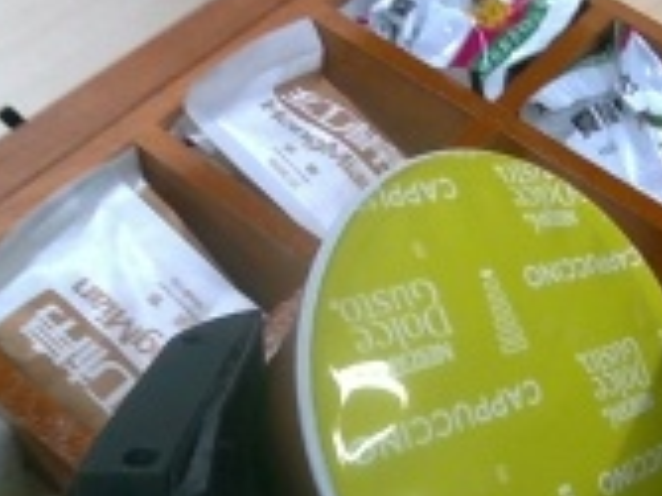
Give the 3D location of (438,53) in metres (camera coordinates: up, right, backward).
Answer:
(0.055, 0.031, -0.247)

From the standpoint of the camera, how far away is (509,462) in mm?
87

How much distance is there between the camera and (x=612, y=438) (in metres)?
0.092

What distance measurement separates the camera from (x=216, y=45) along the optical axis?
232mm

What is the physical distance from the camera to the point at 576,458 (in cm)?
9.0

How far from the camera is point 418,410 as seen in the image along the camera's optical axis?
8.7 cm

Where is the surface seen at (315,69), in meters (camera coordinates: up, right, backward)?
(0.049, -0.004, -0.242)

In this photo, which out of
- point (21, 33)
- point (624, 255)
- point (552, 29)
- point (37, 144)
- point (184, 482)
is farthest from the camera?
point (21, 33)

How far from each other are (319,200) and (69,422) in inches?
3.14

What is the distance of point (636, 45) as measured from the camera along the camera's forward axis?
0.247 m

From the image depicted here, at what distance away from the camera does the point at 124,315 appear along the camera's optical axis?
19.4 centimetres

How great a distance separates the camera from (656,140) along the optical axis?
0.764 feet

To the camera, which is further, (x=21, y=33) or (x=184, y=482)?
(x=21, y=33)

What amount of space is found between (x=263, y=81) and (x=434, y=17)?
6.0 cm

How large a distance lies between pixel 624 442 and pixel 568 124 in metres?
0.151

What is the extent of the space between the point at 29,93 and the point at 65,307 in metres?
0.117

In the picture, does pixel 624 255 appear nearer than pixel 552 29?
Yes
